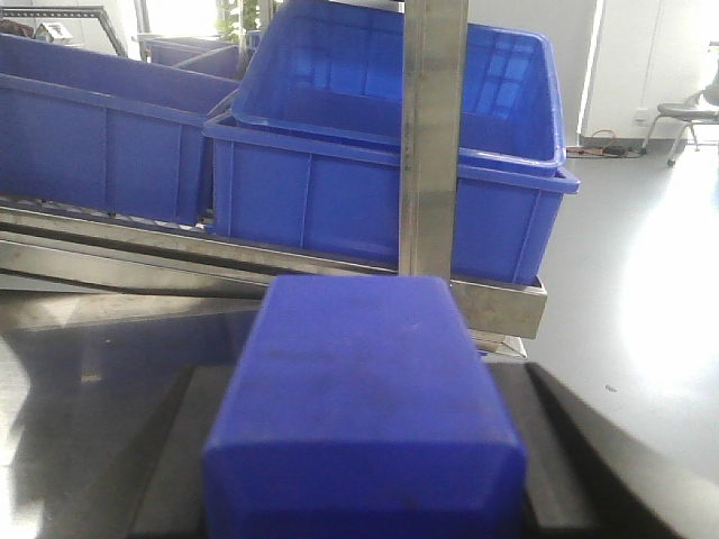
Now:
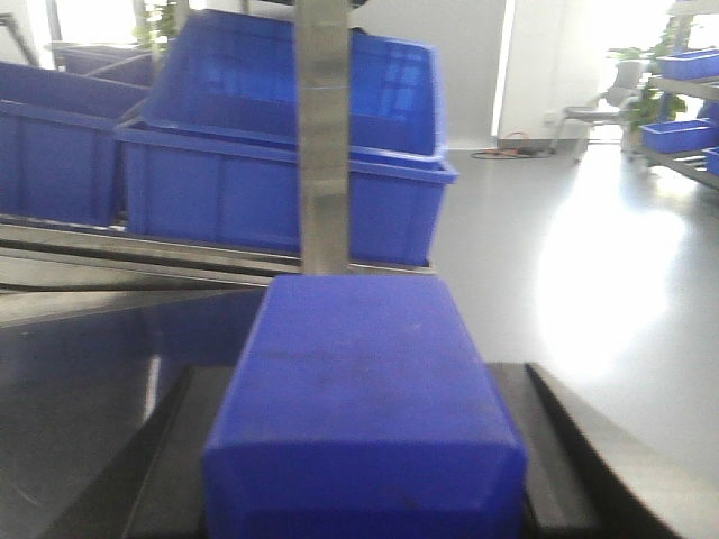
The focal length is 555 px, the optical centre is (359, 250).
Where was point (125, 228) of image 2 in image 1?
[211, 228]
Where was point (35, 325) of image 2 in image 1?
[118, 331]
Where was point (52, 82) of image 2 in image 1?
[140, 74]
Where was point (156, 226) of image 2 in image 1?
[242, 228]
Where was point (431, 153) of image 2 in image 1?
[550, 157]
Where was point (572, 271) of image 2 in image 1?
[666, 283]
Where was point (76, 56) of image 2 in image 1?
[164, 47]
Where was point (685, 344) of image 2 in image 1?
out of view
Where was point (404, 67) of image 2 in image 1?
[511, 60]
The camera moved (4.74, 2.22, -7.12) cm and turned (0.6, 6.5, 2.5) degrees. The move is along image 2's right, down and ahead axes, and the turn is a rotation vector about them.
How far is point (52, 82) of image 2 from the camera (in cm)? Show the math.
Match in image 1: (140, 74)
Lens distortion: small
Without the rotation = (140, 74) rotated by (-0.6, -6.5, -2.5) degrees = (56, 83)
Shift in x = 56 - 52 = 4 px, too small to triangulate
Depth by eye: about 98.0 cm
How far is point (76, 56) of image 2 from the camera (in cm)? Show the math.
Match in image 1: (164, 47)
Lens distortion: small
Without the rotation = (164, 47) rotated by (-0.6, -6.5, -2.5) degrees = (82, 54)
Shift in x = 82 - 76 = 6 px, too small to triangulate
Depth by eye: about 149.3 cm
